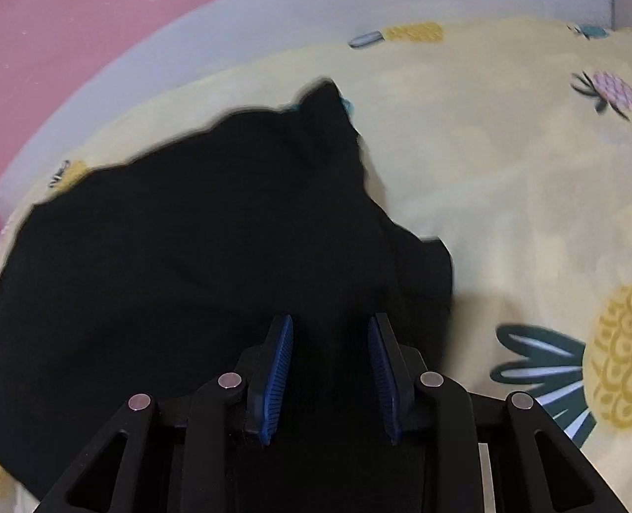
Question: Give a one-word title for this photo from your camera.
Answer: Cloth

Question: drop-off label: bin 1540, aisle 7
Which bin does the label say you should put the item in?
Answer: Bin 1540

Question: Depth ordering question: the spot at [456, 340] in front of the spot at [106, 302] relative to the camera? True or false?
Answer: true

Question: What distance separates the bed near [528, 211] from the spot at [496, 255]?
Answer: 0.051 metres

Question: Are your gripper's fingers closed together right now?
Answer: No, they're apart.

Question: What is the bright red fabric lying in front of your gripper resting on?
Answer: The fabric is black, not red, and it's resting on a cream cloth with a pineapple print.

Question: Estimate how far from the lens the bed near [528, 211] is.
Answer: 0.183 metres

Question: The spot at [475, 92] — depth?
Answer: 0.283 metres

